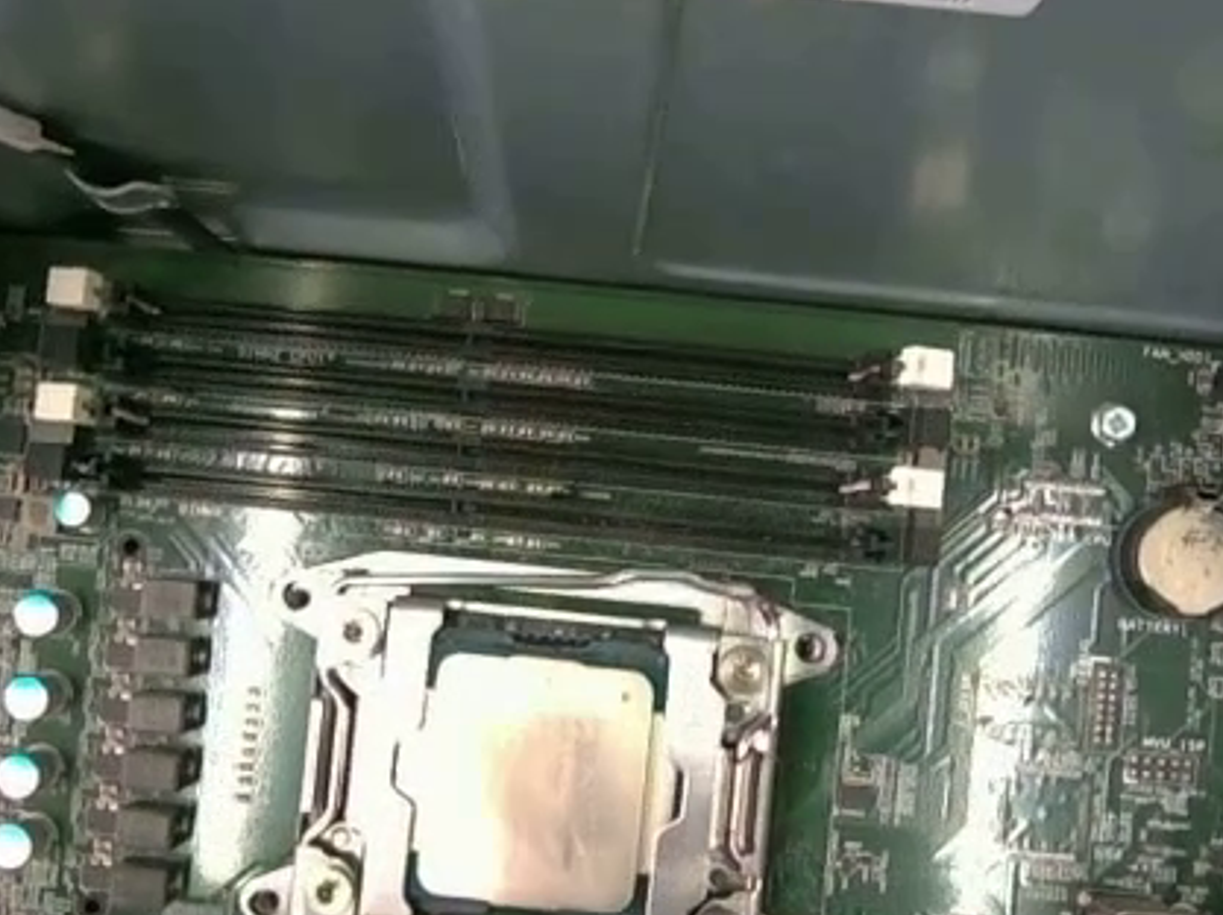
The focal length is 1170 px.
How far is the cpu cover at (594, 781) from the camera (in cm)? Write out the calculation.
Physical span ≈ 8.2 cm
Endpoints: (306, 755), (770, 798)
Span in pixels = √((770 − 306)² + (798 − 755)²) = 466 px
Distance = focal length × physical span ÷ span in pixels = 1170 × 8.2 ÷ 466 = 20.6 cm
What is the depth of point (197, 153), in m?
0.185
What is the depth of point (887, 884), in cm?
21.0
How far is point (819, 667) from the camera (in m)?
0.211
